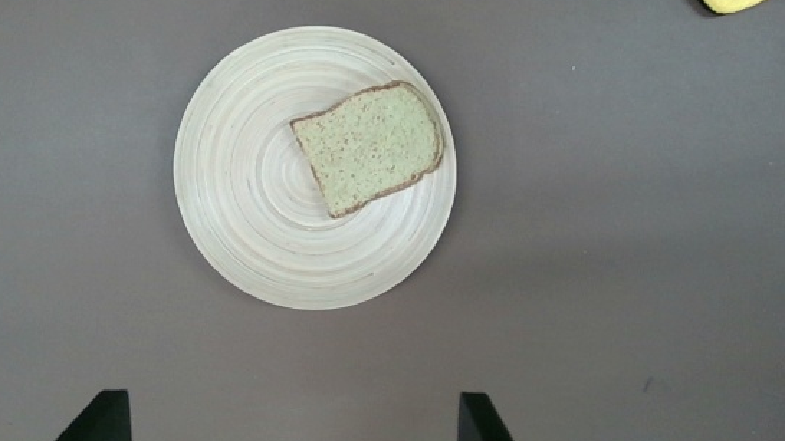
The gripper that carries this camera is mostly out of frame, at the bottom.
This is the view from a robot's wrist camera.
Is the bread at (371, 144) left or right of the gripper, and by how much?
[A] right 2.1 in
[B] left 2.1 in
A
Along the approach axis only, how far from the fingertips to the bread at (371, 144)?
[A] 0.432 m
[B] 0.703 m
A
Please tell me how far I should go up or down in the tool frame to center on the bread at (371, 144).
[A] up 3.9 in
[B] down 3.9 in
A
